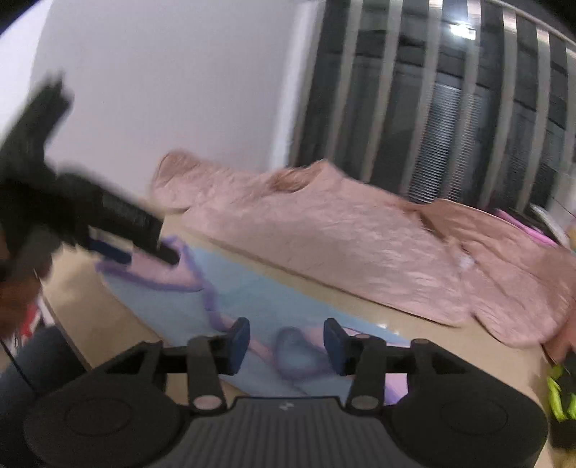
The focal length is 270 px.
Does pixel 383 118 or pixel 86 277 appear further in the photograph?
pixel 383 118

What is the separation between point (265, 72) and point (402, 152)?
1.769ft

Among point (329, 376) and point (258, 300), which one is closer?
point (329, 376)

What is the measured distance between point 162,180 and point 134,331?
488 millimetres

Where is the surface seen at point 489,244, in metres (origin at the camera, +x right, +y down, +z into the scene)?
(0.473, -0.039, 0.501)

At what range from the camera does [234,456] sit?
3.9 centimetres

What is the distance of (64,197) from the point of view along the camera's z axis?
124mm

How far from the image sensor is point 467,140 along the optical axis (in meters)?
0.67

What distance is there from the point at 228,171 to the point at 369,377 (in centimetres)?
76.2

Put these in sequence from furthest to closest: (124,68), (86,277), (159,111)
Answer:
(159,111) > (124,68) > (86,277)

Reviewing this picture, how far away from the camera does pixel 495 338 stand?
0.948ft

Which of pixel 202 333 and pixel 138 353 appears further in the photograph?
pixel 202 333

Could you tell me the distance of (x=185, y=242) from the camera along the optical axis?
15.24 inches

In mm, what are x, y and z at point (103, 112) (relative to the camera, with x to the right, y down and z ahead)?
(-380, -306, 391)

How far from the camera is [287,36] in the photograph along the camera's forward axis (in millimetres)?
740

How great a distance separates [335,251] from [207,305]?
235 millimetres

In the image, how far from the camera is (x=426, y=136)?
736 millimetres

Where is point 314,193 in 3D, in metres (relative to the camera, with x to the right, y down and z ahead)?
(0.073, -0.189, 0.735)

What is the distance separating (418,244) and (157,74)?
2.328 feet

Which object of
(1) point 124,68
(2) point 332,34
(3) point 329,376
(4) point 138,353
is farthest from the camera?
(2) point 332,34

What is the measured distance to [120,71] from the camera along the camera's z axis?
1.223 feet

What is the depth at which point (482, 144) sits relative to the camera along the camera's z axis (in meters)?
0.66

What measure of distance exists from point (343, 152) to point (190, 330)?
811 millimetres
